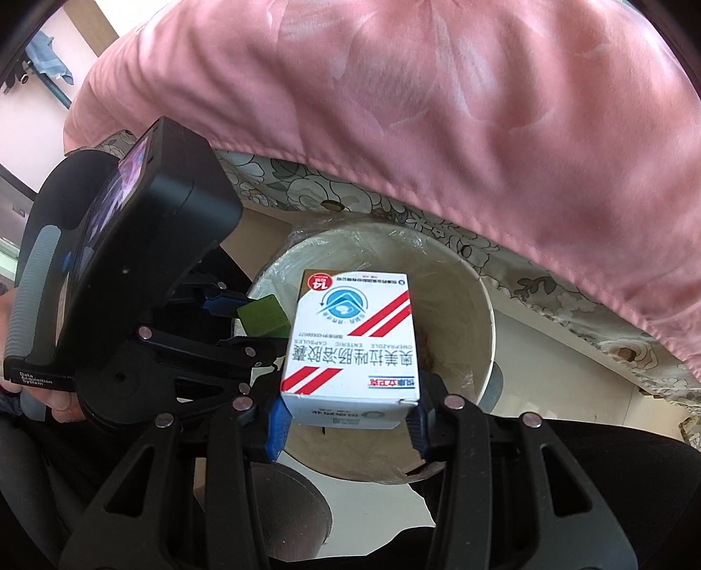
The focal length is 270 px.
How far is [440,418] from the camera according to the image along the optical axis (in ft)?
0.237

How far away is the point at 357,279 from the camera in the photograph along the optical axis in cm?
10.8

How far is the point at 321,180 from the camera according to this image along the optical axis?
23.7 cm

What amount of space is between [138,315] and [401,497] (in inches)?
23.50

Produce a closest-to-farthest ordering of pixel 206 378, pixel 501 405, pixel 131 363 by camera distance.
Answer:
pixel 131 363 < pixel 206 378 < pixel 501 405

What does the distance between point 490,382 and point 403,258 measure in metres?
0.301

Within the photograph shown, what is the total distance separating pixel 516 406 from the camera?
17.40 inches

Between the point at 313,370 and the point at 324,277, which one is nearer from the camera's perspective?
the point at 313,370

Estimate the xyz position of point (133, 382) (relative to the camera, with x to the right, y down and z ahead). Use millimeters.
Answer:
(-82, 36, 74)

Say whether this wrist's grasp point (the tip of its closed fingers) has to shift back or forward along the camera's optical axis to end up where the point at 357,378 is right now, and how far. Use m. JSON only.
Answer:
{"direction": "back", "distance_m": 0.046}

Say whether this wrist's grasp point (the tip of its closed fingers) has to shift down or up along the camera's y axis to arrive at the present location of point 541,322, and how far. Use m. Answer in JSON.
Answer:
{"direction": "down", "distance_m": 0.032}

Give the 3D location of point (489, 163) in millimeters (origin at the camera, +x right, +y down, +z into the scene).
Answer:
(66, -57, 103)

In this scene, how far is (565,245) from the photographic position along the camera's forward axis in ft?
0.356

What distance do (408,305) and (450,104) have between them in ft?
0.284

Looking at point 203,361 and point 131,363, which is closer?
point 131,363

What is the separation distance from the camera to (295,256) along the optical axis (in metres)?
0.274

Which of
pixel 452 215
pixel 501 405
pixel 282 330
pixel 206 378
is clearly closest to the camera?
pixel 206 378

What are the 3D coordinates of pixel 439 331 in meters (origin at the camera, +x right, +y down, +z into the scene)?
(0.139, 0.066, 0.384)

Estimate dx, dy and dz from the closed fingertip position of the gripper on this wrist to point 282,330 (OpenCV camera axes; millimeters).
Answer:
(-44, -8, 43)

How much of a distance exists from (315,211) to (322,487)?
53.3cm

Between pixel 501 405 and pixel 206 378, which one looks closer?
pixel 206 378

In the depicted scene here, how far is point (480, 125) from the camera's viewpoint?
0.292ft

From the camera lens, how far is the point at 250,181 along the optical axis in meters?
0.249

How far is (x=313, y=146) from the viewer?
0.147 m

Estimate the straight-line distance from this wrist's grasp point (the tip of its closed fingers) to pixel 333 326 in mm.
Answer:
41

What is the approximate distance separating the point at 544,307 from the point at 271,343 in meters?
0.238
